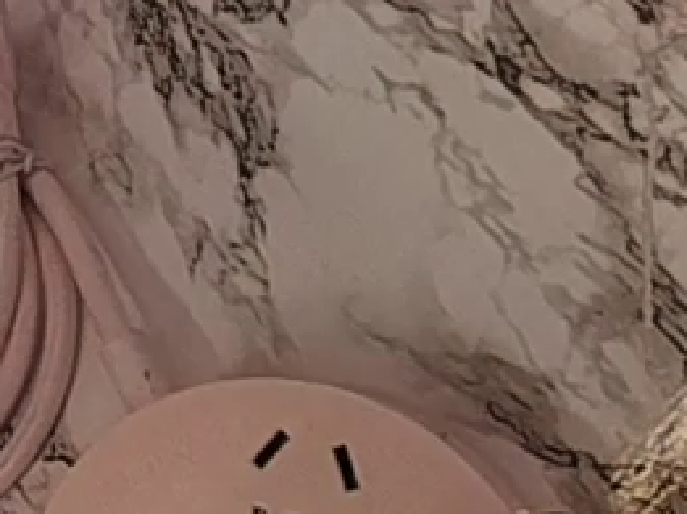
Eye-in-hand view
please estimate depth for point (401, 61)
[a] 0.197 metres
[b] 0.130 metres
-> a
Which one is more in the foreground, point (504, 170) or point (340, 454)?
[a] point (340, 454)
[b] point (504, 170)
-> a
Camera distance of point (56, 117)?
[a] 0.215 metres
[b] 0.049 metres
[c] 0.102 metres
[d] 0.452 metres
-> a
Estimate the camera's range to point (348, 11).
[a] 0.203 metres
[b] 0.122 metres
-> a
